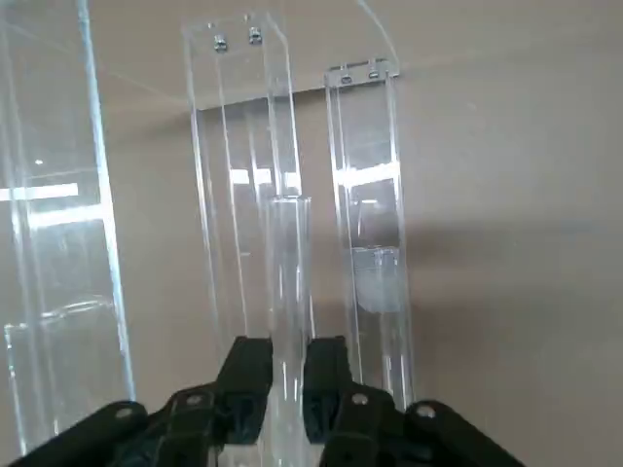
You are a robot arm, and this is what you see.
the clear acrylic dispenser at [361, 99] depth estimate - 275 mm
